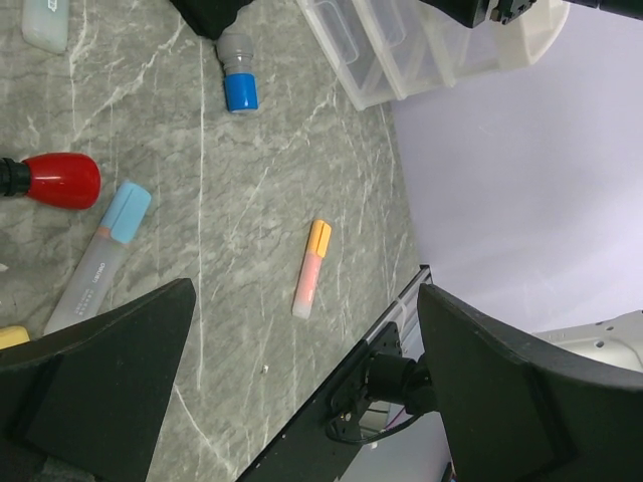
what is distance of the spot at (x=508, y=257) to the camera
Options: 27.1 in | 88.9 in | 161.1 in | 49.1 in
27.1 in
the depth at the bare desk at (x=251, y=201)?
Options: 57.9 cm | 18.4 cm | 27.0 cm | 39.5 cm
39.5 cm
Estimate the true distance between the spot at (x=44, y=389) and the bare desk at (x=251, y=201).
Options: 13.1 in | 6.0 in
13.1 in
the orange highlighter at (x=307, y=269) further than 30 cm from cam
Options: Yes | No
Yes
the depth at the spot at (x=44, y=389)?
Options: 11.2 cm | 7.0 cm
7.0 cm
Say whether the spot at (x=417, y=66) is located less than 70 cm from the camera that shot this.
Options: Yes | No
Yes
